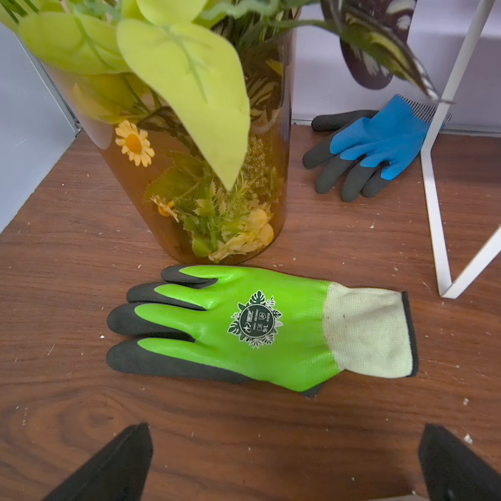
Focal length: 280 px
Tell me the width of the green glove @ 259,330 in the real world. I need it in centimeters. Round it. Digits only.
9
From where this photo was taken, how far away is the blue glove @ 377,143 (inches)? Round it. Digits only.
13
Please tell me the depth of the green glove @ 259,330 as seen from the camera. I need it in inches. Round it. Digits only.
9
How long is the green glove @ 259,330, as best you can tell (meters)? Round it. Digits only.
0.24
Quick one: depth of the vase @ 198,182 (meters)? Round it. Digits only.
0.19
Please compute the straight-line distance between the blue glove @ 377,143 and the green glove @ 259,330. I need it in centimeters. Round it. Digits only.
25
